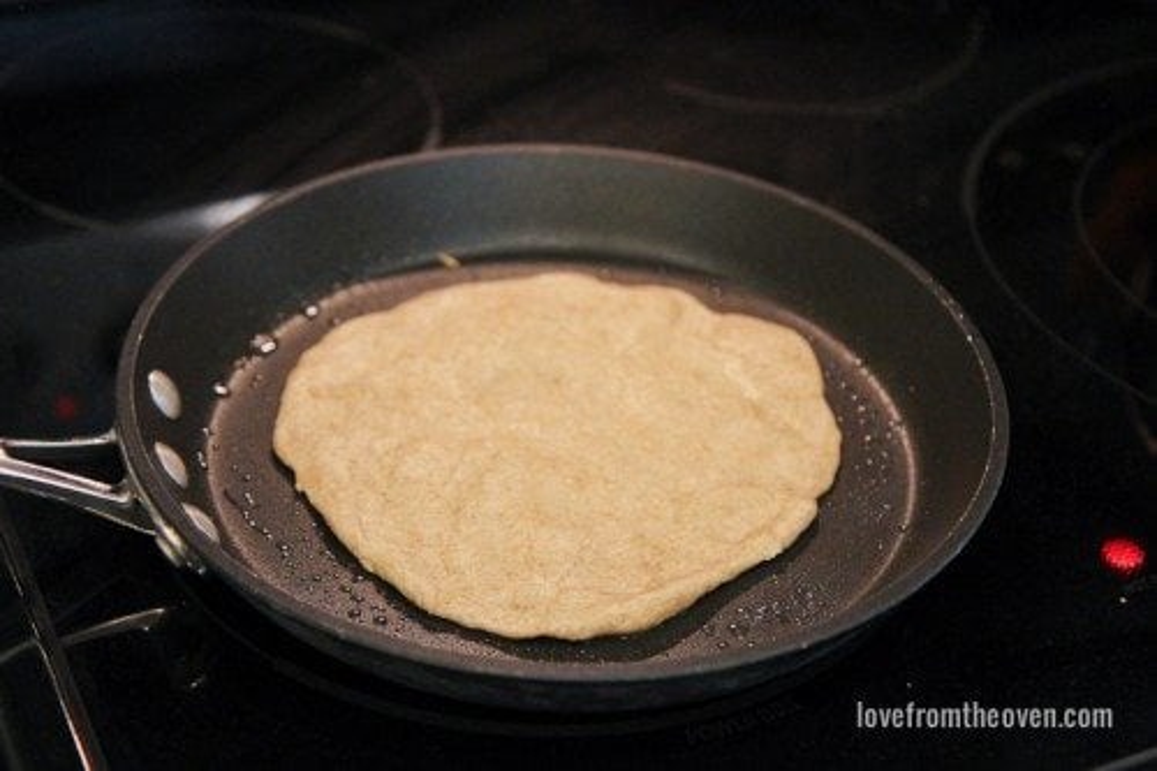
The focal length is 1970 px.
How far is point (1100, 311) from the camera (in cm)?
73.2
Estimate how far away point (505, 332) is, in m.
0.695
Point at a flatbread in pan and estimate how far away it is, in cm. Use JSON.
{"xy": [558, 450], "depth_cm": 64.3}
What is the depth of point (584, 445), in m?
0.646
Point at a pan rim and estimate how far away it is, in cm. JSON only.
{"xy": [540, 665], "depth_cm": 53.4}
